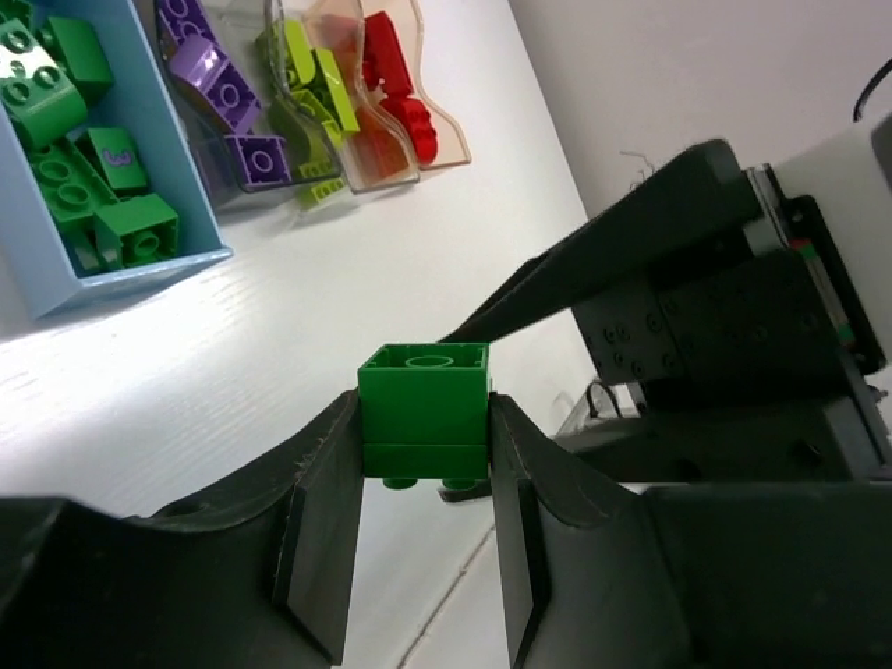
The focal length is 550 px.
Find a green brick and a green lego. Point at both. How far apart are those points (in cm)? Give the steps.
Green brick: at (109, 149), depth ≈ 27.7 cm
Green lego: at (137, 230), depth ≈ 25.9 cm
Offset in the image plane ≈ 5.1 cm
Depth offset = 27.7 - 25.9 = 1.8 cm
Total distance = √(offset in the image plane² + depth offset²) = √(5.1² + 1.8²) = 5.4 cm
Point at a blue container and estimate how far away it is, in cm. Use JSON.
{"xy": [137, 105], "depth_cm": 28.2}
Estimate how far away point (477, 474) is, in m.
0.136
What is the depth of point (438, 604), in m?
0.440
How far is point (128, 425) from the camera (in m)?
0.292
